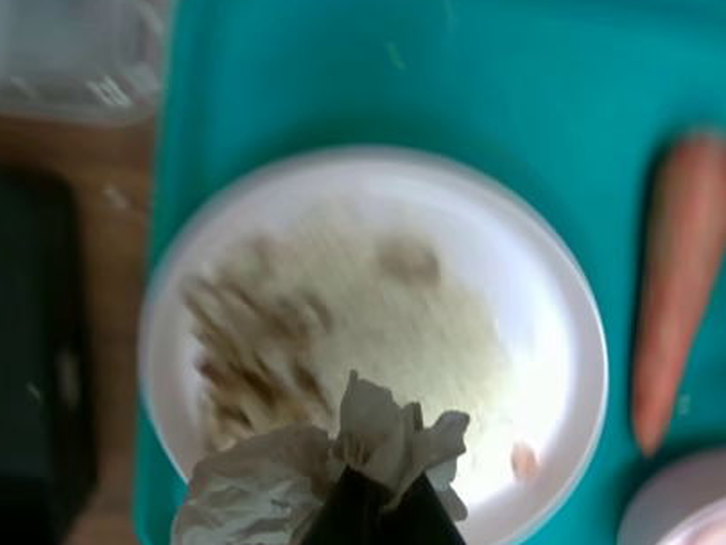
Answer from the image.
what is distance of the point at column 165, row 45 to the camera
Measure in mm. 224 mm
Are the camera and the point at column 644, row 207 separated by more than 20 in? no
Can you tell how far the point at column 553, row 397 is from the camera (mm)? 244 mm
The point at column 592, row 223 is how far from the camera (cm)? 22.8 cm
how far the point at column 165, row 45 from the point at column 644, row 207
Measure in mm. 194 mm
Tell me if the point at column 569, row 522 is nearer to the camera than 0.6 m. yes
